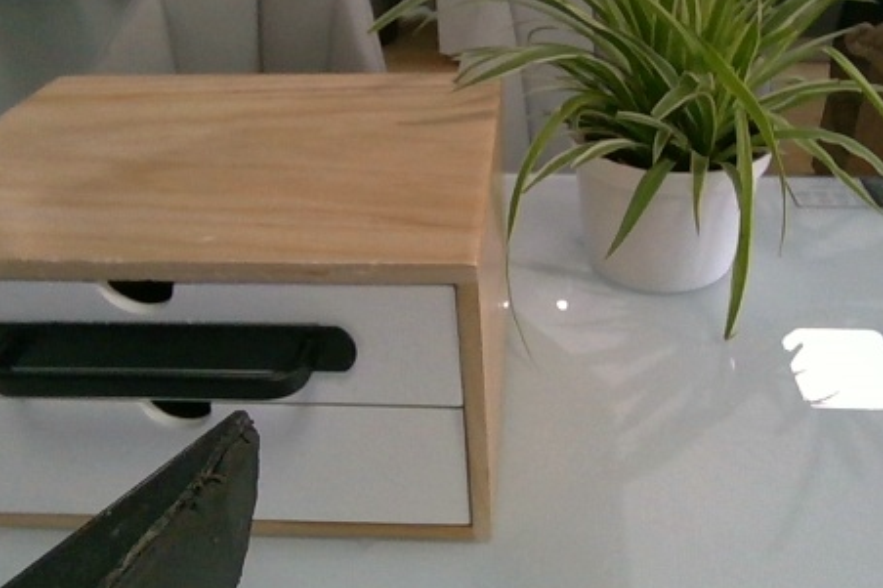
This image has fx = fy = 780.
Please report the distance between the fingertips and the handle @ column 30, row 360. In inches, please. Format: JSON
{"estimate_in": 15.1}

